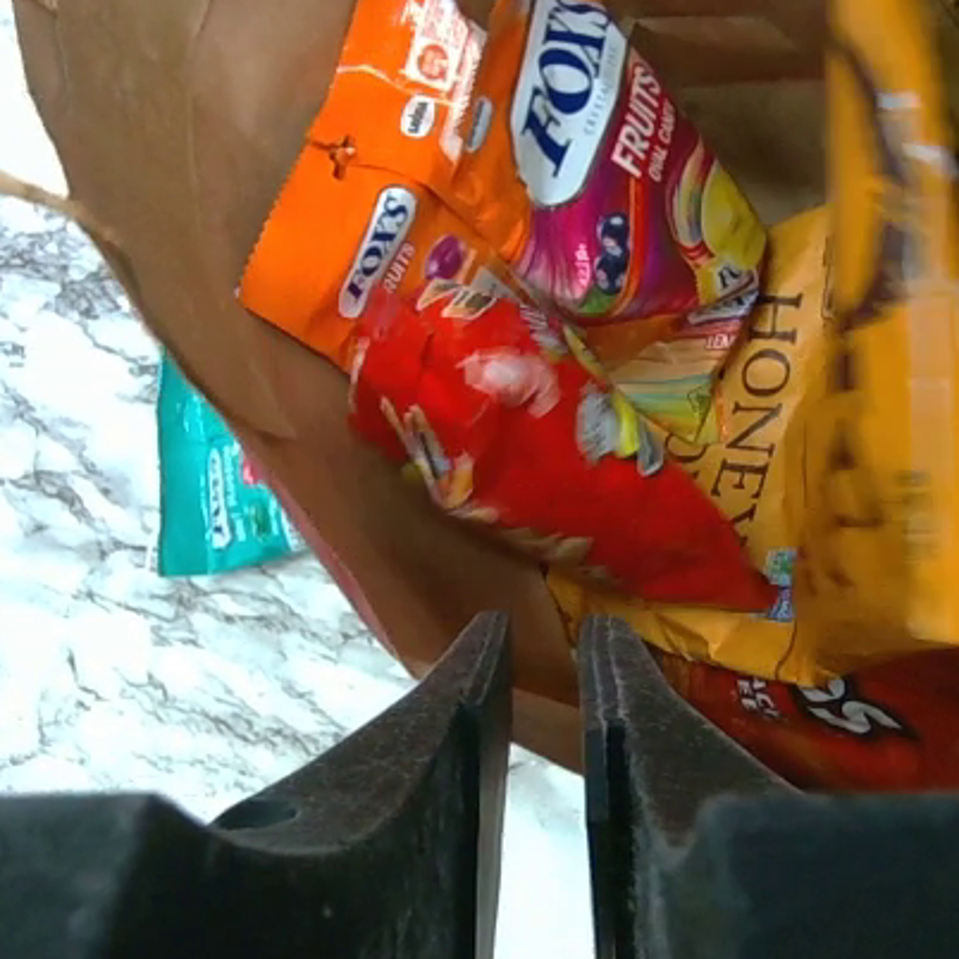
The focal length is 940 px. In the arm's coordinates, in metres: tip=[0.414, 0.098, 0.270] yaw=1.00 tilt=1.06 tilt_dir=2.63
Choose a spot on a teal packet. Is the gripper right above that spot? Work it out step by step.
Teal packet: pixel (223, 518)
Going straight down, the gripper lands at: (629, 660)
Offset right in the picture ~ -0.173 m
Offset up in the picture ~ 0.061 m
Picture right, in the arm's axes = (cos(yaw), sin(yaw)) = (cos(1.00), sin(1.00)) = (0.540, 0.841)
Picture up, in the arm's axes = (-sin(yaw), cos(yaw)) = (-0.841, 0.540)
Move = offset right * picture right + offset up * picture up = -0.173 * (0.540, 0.841) + 0.061 * (-0.841, 0.540) = (-0.145, -0.113) m
New position = tip + move = (0.414, 0.098) + (-0.145, -0.113) = (0.269, -0.015) m
Length of the move = sqrt((-0.145)**2 + (-0.113)**2) = 0.184 m
Lined up (within 0.02 m)? 0.184 >= 0.02, so no
